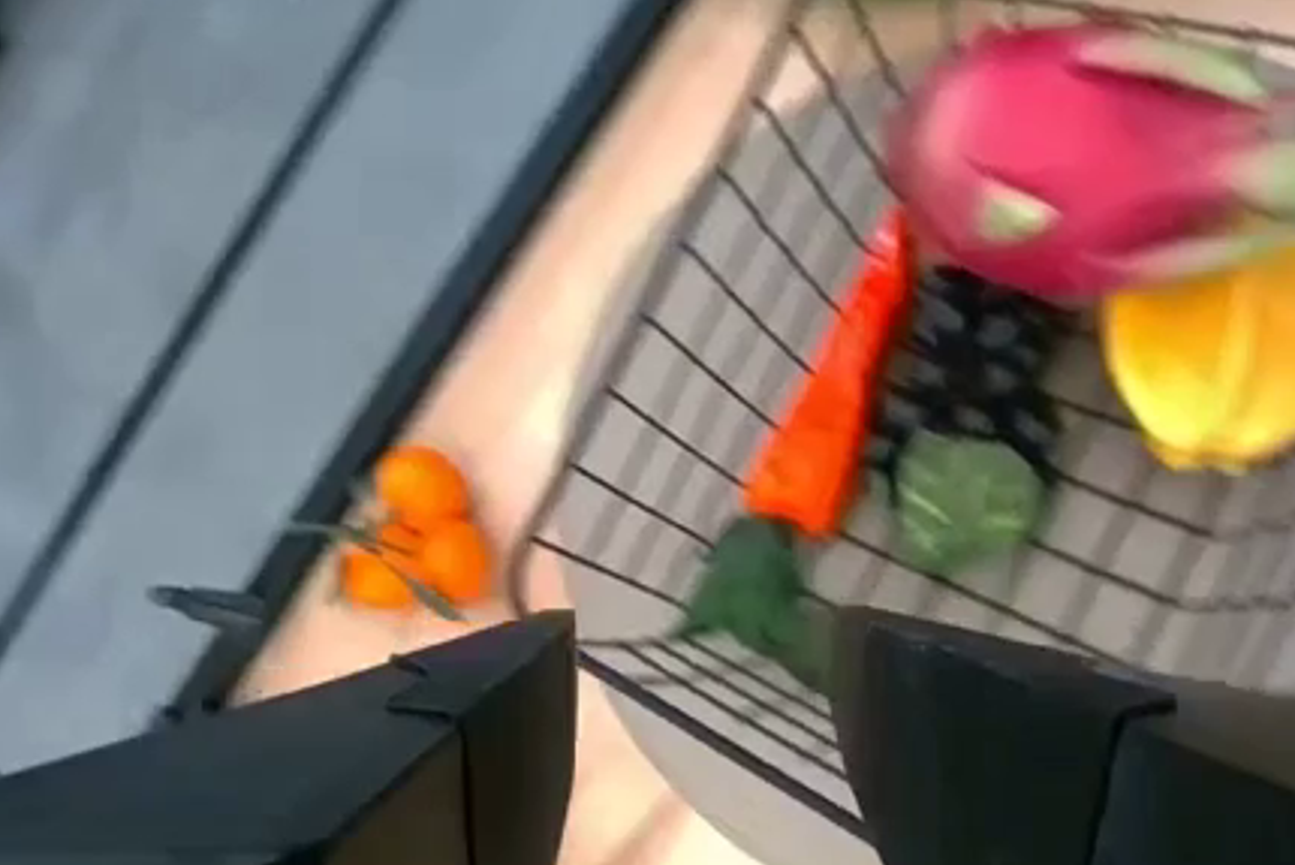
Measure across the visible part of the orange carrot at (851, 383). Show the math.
True size ≈ 12.4 cm
Edges: (783, 522), (914, 258)
Apparent size = √((914 - 783)² + (522 - 258)²) = 295 px
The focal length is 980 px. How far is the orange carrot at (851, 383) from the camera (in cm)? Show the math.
Depth = focal length · true size / apparent size = 980 · 12.4 / 295 = 41.2 cm
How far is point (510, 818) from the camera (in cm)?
7.4
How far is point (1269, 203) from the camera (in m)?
0.280
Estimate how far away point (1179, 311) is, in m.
0.326
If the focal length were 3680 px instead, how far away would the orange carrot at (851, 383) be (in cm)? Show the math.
Depth = focal length · true size / apparent size = 3680 · 12.4 / 295 = 154.7 cm
